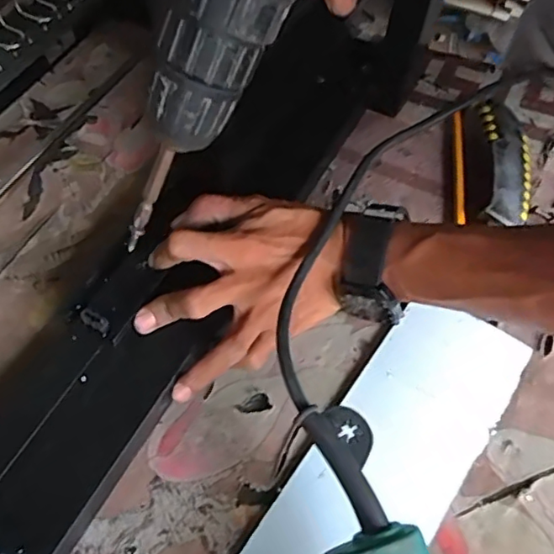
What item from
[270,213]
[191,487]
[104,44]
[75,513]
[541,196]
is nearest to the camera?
[75,513]

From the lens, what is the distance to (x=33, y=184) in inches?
17.03

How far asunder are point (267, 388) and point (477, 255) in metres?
0.145

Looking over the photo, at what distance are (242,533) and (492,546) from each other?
13.6 centimetres

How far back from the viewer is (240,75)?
217 millimetres

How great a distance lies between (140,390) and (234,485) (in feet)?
0.255

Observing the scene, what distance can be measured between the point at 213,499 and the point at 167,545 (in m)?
0.035

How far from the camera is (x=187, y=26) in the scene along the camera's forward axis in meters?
0.201

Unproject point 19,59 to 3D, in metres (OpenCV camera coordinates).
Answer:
(-0.217, -0.183, 0.465)

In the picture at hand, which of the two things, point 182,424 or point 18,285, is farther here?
point 18,285

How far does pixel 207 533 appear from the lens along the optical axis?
0.309m

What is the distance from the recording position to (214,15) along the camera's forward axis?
19.7 centimetres

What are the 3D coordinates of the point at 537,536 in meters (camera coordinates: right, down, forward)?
(0.142, 0.143, 0.323)

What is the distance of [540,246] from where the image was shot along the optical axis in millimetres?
302

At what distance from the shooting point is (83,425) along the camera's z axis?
1.024 feet

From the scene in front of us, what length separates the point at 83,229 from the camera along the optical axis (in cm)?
41.4

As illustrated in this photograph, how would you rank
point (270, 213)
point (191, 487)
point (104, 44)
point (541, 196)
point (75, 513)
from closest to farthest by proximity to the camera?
point (75, 513)
point (191, 487)
point (270, 213)
point (541, 196)
point (104, 44)

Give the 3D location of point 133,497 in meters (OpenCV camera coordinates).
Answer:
(-0.083, 0.127, 0.317)

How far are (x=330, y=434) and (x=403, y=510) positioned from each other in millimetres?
79

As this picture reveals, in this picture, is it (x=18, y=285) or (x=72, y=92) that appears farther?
(x=72, y=92)

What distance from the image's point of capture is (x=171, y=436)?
338 mm

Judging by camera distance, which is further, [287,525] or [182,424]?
[182,424]

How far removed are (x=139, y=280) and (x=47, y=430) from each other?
107 millimetres
